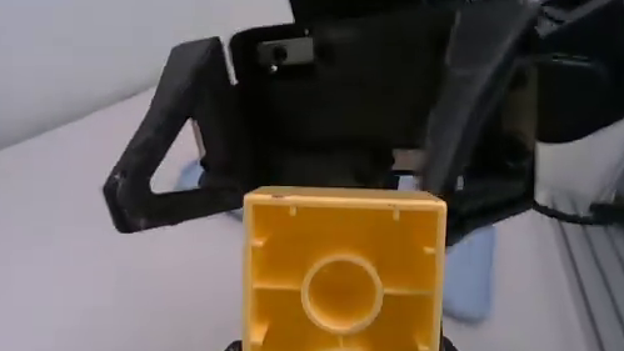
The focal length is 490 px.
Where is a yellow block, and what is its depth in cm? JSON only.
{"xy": [344, 267], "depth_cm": 8.4}
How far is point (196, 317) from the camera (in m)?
0.409
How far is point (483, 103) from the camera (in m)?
0.119
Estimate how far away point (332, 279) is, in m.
0.085
